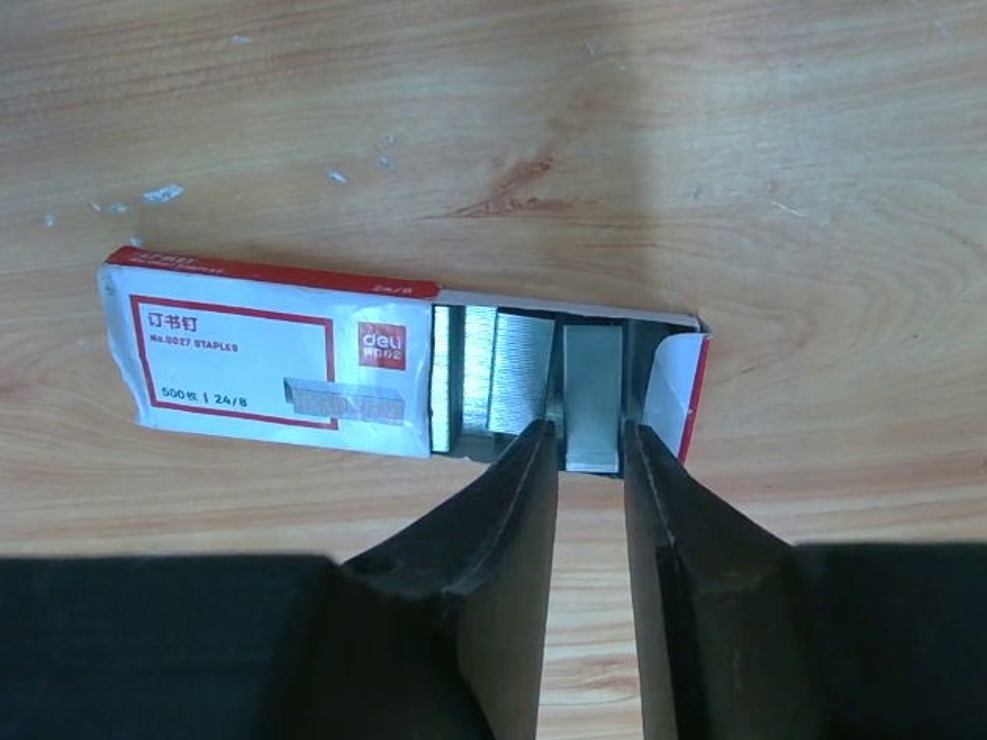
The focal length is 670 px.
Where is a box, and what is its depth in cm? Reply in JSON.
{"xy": [266, 352], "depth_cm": 14.1}
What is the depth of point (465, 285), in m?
0.15
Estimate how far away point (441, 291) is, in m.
0.14
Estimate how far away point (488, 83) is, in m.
0.13
